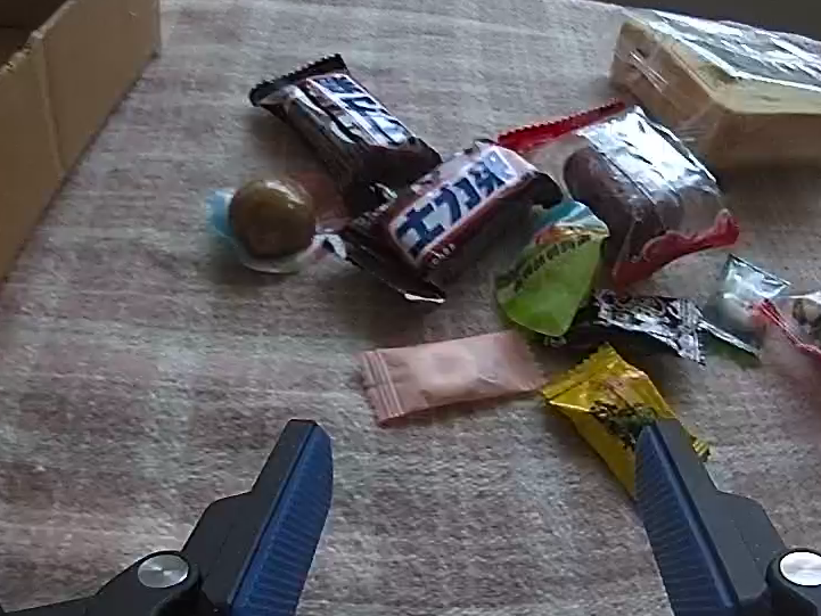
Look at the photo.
Suppose the picture is shown in a mirror. Does the yellow candy packet near column 608, row 399 then appear on the right?
no
With x increasing rightward in the image, would sorting the list [the round brown candy near column 272, row 213, the green packet near column 551, row 274] by ascending x leave it unchanged?
yes
Turn this picture upside down. Is the round brown candy near column 272, row 213 then on the left or right of the green packet near column 551, row 274?
right
